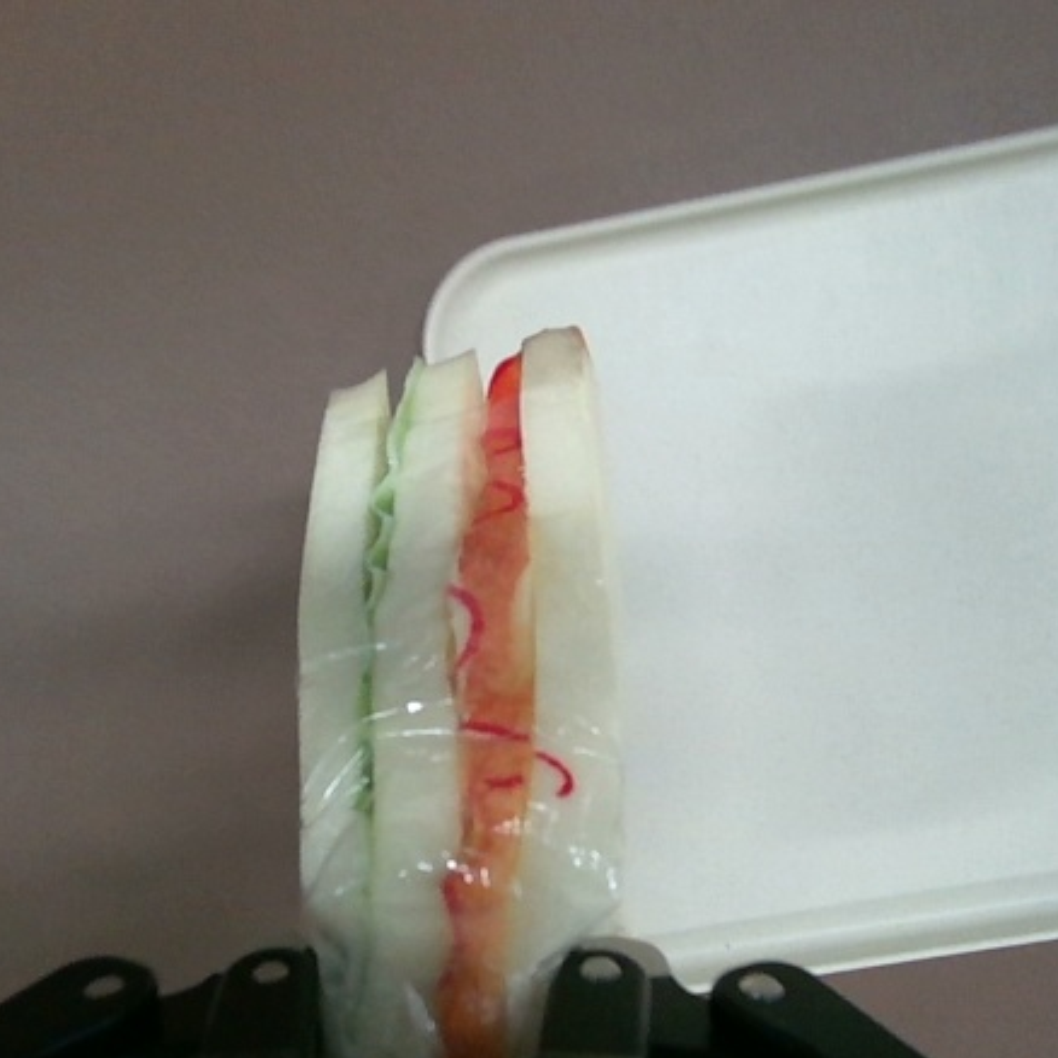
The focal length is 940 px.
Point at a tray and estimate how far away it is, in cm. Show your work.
Position in the image: (919, 554)
Edge pixels: (855, 170), (1015, 943)
Size in pixels = √((1015 − 855)² + (943 − 170)²) = 789 px
Real size ≈ 27.5 cm
Distance from the camera = focal length × real size / size in pixels = 940 × 27.5 / 789 = 32.8 cm
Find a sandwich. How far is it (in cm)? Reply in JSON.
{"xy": [462, 771], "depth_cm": 12.3}
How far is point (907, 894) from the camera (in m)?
0.34
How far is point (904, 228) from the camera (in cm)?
30.4
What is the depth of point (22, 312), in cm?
32.2
